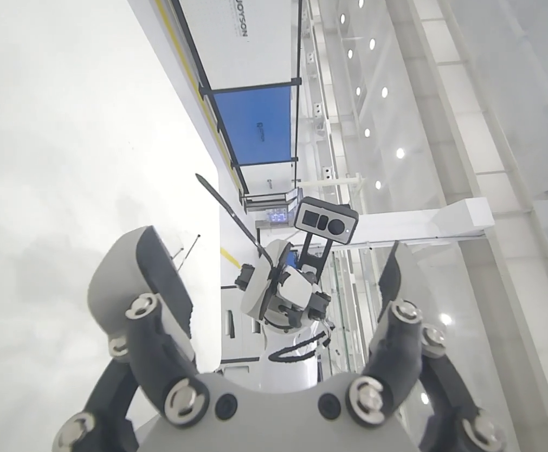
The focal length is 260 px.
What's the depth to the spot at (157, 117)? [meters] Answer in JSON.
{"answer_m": 0.438}

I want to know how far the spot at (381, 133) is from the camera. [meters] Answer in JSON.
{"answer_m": 4.136}

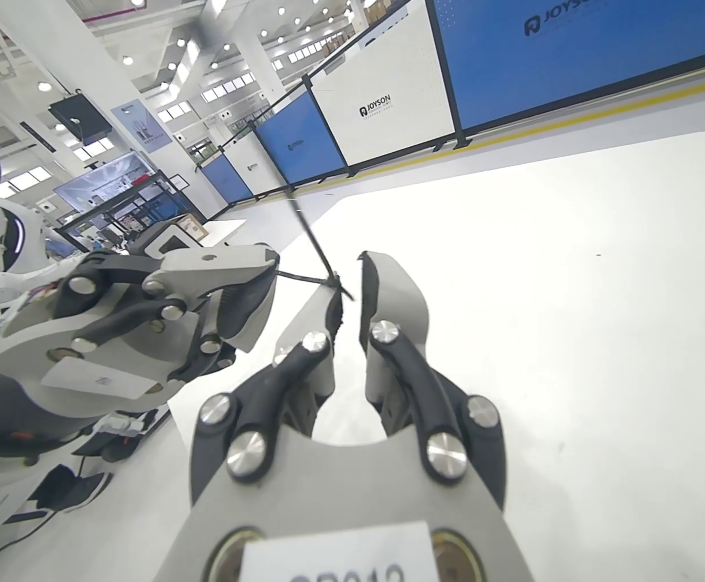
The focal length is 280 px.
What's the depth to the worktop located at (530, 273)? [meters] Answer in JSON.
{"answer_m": 0.259}

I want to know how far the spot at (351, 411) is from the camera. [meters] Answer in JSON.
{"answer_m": 0.248}

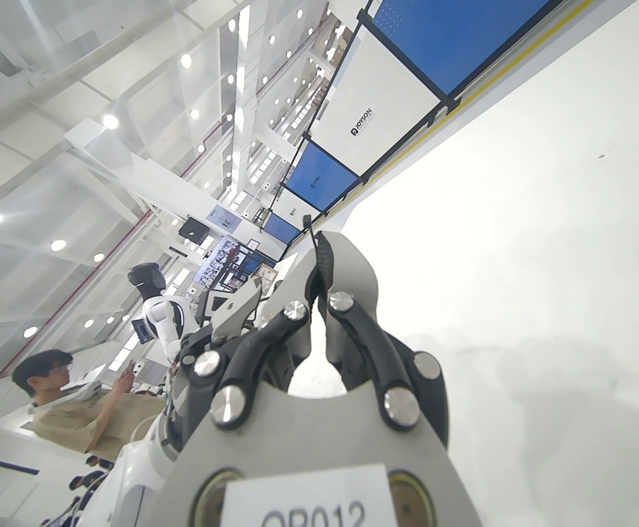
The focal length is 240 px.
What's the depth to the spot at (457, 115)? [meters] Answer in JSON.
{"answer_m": 1.878}

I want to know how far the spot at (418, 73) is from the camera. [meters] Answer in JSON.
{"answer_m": 1.938}

